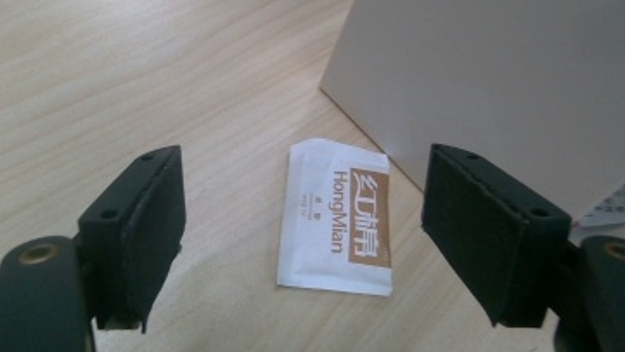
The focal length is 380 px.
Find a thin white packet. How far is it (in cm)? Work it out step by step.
Pixel: (336, 233)
Endpoints: (334, 288), (348, 145)
Size in pixels = √((348 - 334)² + (288 - 145)²) = 144 px
Physical size ≈ 6.8 cm
Depth = focal length · physical size / size in pixels = 380 · 6.8 / 144 = 17.9 cm
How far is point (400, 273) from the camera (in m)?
0.163
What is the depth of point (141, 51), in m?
0.197
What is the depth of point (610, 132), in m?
0.107
